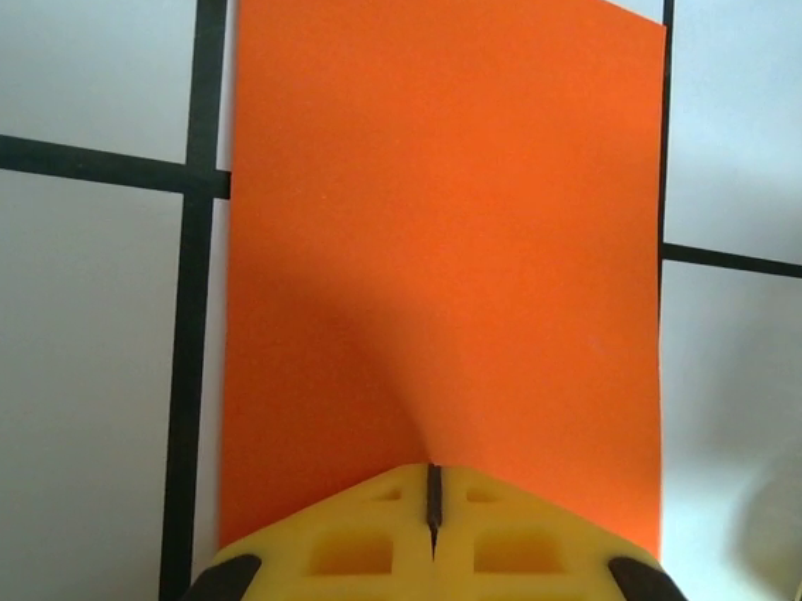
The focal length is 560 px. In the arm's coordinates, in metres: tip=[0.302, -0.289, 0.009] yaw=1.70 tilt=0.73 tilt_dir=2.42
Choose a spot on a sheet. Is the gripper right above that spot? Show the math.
Sheet: pixel (443, 231)
Going straight down, the gripper lands at: (425, 489)
Gap right in the picture ≈ 0.004 m
Gap up in the picture ≈ 0.045 m
Picture right, in the arm's axes = (cos(yaw), sin(yaw)) = (cos(1.70), sin(1.70)) = (-0.129, 0.992)
Picture up, in the arm's axes = (-sin(yaw), cos(yaw)) = (-0.992, -0.129)
Move = gap right × picture right + gap up × picture up = 0.004 × (-0.129, 0.992) + 0.045 × (-0.992, -0.129) = (-0.045, -0.002) m
Target = tip + move = (0.302, -0.289) + (-0.045, -0.002) = (0.257, -0.291) m
Length of the move = √((-0.045)² + (-0.002)²) = 0.045 m
Lined up (within 0.02 m)? 0.045 ≥ 0.02, so no
